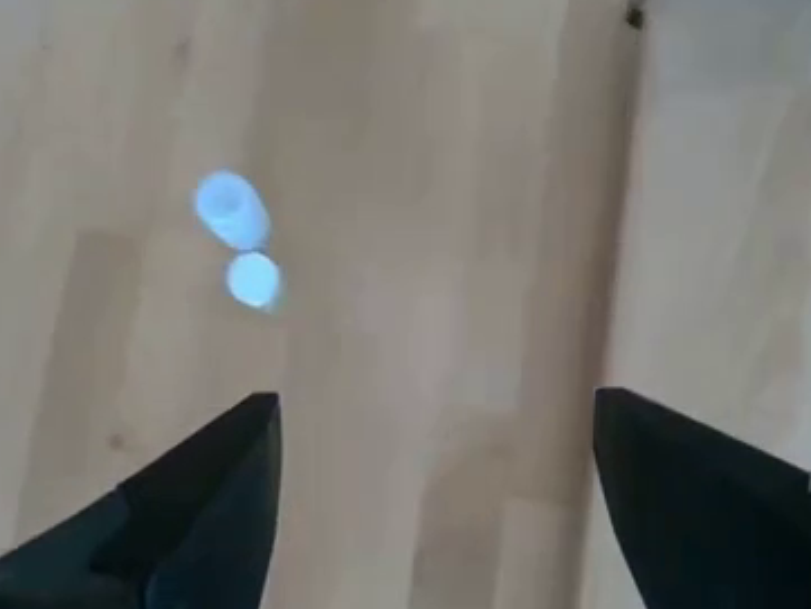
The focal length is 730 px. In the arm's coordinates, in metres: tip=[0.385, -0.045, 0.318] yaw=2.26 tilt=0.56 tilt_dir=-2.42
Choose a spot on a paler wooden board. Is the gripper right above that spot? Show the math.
Paler wooden board: pixel (798, 295)
Where the gripper would land: (406, 438)
Gap right in the picture ≈ 0.212 m
Gap up in the picture ≈ 0.074 m
Picture right, in the arm's axes = (cos(yaw), sin(yaw)) = (cos(2.26), sin(2.26)) = (-0.636, 0.772)
Picture up, in the arm's axes = (-sin(yaw), cos(yaw)) = (-0.772, -0.636)
Move = gap right × picture right + gap up × picture up = 0.212 × (-0.636, 0.772) + 0.074 × (-0.772, -0.636) = (-0.192, 0.117) m
Target = tip + move = (0.385, -0.045) + (-0.192, 0.117) = (0.193, 0.072) m
Distance to move = √((-0.192)² + 0.117²) = 0.225 m
Lined up (within 0.02 m)? 0.225 ≥ 0.02, so no
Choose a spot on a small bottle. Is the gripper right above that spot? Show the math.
Small bottle: pixel (230, 207)
Where the gripper would land: (406, 438)
Gap right in the picture ≈ -0.095 m
Gap up in the picture ≈ 0.119 m
Picture right, in the arm's axes = (cos(yaw), sin(yaw)) = (cos(2.26), sin(2.26)) = (-0.636, 0.772)
Picture up, in the arm's axes = (-sin(yaw), cos(yaw)) = (-0.772, -0.636)
Move = gap right × picture right + gap up × picture up = -0.095 × (-0.636, 0.772) + 0.119 × (-0.772, -0.636) = (-0.031, -0.149) m
Target = tip + move = (0.385, -0.045) + (-0.031, -0.149) = (0.354, -0.194) m
Distance to move = √((-0.031)² + (-0.149)²) = 0.152 m
Lined up (within 0.02 m)? 0.152 ≥ 0.02, so no
